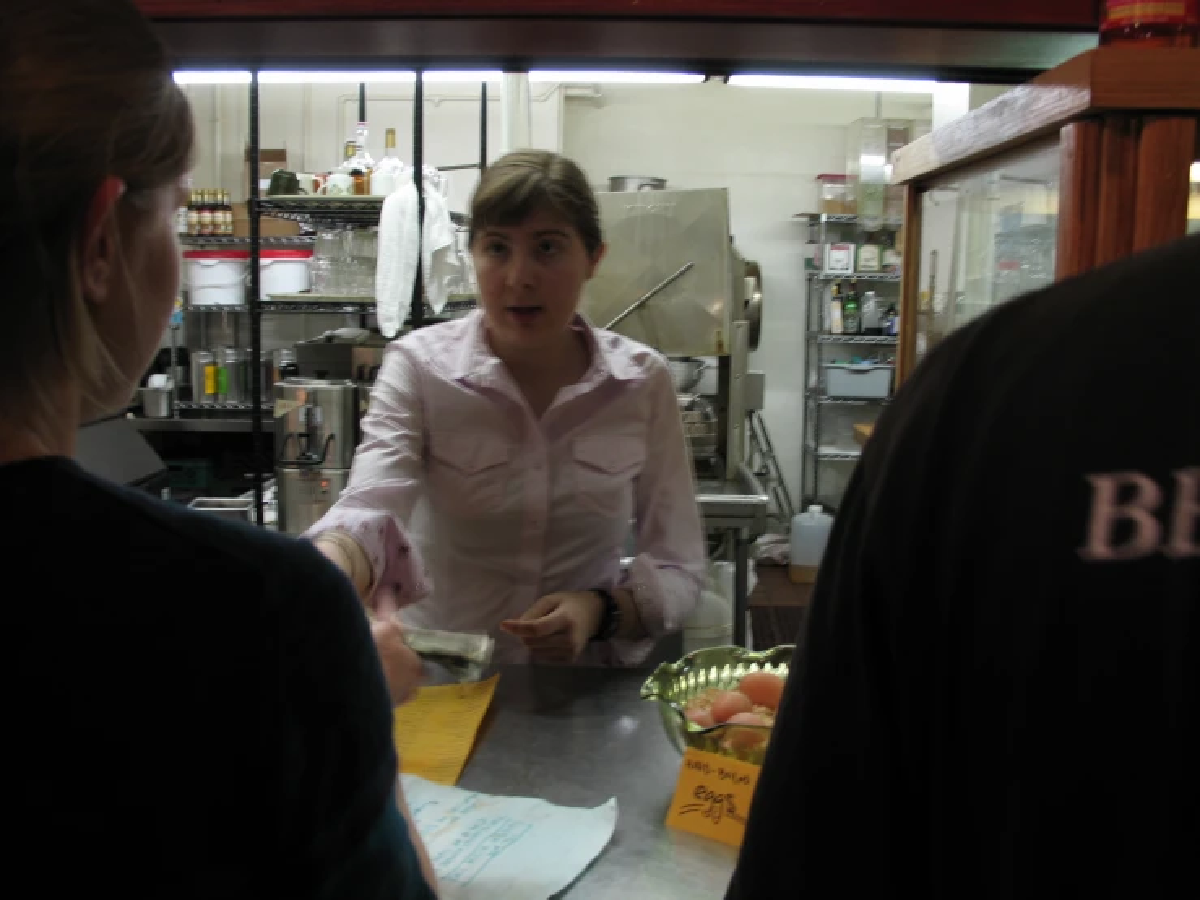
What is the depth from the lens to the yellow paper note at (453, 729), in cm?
139.6
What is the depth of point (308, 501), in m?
4.219
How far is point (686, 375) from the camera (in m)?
4.250
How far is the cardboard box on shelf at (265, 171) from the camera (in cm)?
663.3
